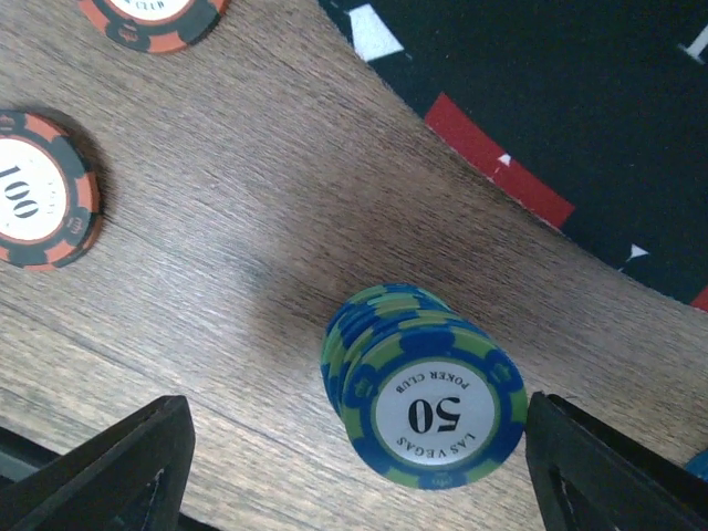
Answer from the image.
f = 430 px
(1) How far is the surface at [90, 488] to the surface at [437, 401] (millimetres)? A rough figure will do.
Solution: Approx. 63 mm
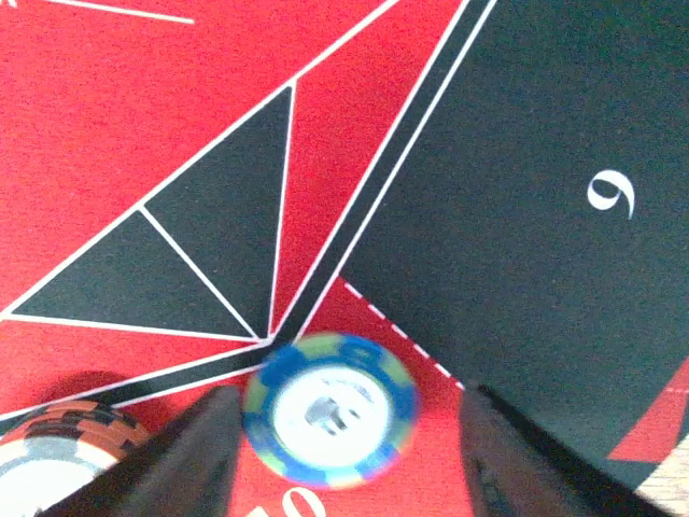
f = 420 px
(2) How far is the surface at [522, 430] to the surface at [620, 44] (millimetres)? A rough figure will do.
Solution: Approx. 86 mm
